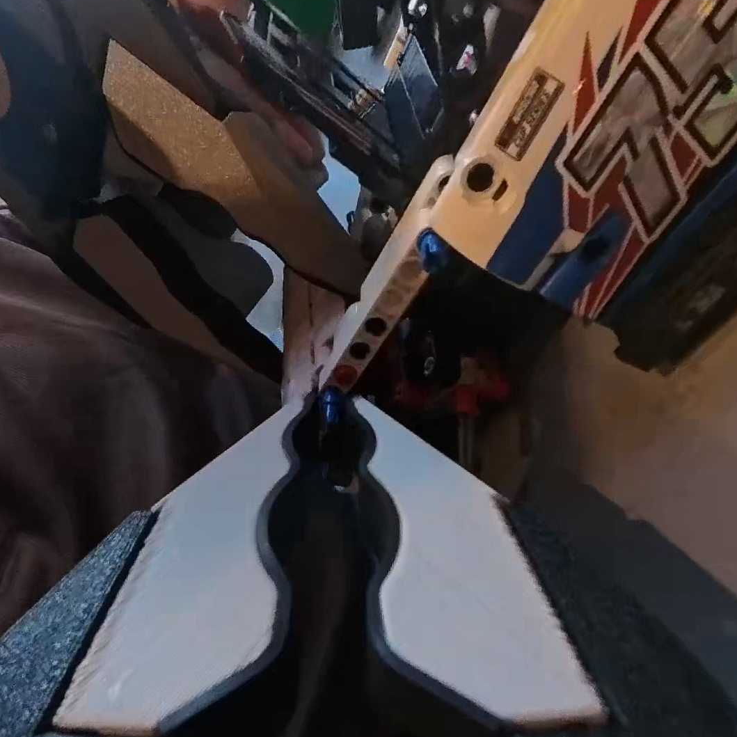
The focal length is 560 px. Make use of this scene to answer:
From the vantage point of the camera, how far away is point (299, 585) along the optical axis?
0.20m

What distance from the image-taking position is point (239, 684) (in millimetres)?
61

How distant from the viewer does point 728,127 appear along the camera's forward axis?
9.7cm

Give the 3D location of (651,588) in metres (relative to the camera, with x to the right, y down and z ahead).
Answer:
(0.053, 0.043, 0.104)

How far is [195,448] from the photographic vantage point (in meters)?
0.24

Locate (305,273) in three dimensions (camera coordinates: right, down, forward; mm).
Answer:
(-19, -25, 169)

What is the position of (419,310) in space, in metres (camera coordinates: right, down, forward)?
(0.013, -0.013, 0.154)

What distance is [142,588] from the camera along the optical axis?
74 mm

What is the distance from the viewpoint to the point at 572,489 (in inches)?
5.11

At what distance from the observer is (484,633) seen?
0.07 m

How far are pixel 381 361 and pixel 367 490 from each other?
0.202 feet

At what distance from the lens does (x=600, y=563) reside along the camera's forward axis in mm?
116

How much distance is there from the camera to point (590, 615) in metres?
0.07
